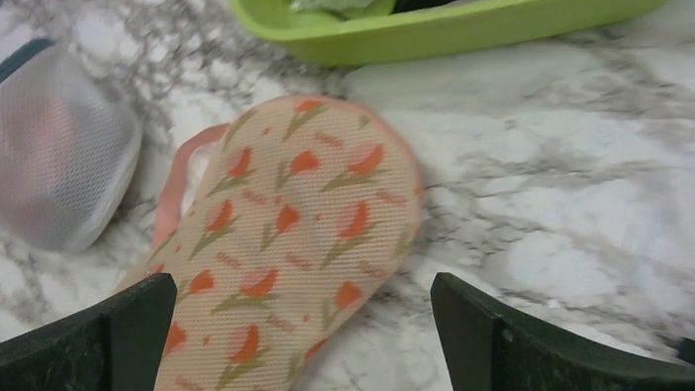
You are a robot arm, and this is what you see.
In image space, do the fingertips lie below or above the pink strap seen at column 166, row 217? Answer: below
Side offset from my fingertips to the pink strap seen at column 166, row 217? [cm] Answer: left by 13.5 cm
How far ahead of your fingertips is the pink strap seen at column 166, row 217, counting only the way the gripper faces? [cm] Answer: 18.4 cm
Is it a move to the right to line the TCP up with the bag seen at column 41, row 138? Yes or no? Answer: no
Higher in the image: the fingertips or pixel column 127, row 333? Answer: the fingertips
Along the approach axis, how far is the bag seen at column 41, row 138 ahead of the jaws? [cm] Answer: 19.8 cm
